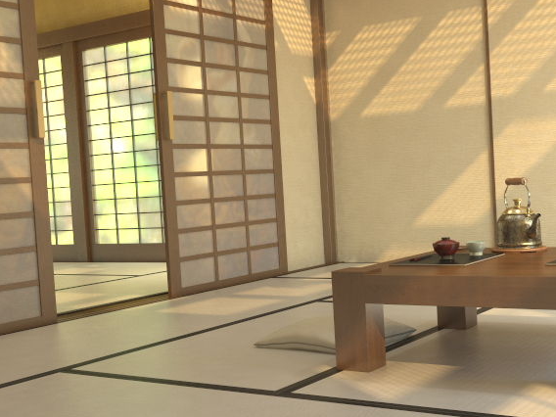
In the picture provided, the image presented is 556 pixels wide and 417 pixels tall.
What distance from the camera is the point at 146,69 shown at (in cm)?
826

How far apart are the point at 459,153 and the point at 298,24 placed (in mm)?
1639

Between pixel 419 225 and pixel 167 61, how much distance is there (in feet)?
8.07

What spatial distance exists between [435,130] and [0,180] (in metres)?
3.49

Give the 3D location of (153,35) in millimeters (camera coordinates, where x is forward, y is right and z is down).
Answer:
(5388, -773, -1068)

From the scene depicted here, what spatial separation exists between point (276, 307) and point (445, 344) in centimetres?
144

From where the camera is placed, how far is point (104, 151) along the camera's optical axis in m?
8.65

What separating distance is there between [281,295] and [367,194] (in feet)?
6.68

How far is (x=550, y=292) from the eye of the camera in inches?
103

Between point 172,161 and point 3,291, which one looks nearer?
point 3,291

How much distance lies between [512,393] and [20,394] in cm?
162

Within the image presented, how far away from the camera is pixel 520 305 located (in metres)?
2.68

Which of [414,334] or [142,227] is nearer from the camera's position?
[414,334]

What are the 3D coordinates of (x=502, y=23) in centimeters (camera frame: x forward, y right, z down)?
(630, 161, -132)

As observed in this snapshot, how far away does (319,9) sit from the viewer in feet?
23.3

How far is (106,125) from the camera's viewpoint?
28.3 feet

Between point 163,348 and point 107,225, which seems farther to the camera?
point 107,225

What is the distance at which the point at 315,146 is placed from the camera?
7.10m

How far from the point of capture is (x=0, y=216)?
14.3 ft

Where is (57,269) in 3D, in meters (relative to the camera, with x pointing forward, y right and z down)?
(8.02, -2.05, 0.57)

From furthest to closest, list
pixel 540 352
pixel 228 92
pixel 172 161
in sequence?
pixel 228 92
pixel 172 161
pixel 540 352

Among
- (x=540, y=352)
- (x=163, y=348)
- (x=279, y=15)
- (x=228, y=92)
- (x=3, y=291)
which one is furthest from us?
(x=279, y=15)

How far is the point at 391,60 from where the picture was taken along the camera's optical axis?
6.84 metres
